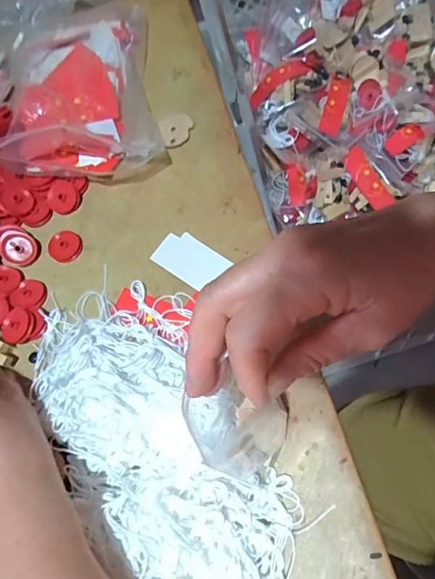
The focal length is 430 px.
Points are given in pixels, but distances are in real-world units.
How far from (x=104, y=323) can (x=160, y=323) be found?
4.4cm

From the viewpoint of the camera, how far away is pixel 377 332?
18.9 centimetres

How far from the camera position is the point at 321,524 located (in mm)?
272

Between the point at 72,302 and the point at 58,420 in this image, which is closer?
the point at 58,420

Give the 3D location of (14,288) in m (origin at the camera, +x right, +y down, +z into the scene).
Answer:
(-0.171, 0.001, 0.394)

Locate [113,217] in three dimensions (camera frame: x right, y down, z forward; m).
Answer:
(-0.092, -0.064, 0.413)

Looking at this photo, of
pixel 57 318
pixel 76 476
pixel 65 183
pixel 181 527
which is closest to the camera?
pixel 181 527

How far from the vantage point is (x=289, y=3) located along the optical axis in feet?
1.94

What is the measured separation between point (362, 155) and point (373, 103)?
58mm

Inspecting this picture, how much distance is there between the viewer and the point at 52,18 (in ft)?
1.60

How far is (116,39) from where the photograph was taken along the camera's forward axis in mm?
467

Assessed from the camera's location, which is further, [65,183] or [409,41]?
[409,41]

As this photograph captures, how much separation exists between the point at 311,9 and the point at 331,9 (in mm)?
27

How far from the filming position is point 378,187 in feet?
1.72

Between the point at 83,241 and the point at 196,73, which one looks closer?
the point at 83,241

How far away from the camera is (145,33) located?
18.84 inches

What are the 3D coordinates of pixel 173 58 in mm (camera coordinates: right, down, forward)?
(-42, -236, 467)

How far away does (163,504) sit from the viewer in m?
0.27

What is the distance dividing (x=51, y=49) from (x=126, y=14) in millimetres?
85

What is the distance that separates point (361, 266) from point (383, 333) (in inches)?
1.37

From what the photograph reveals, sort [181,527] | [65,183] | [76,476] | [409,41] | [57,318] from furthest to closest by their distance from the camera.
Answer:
[409,41]
[65,183]
[57,318]
[76,476]
[181,527]

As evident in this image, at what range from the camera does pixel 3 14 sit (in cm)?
49.4

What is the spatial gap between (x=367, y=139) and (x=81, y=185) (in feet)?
1.12
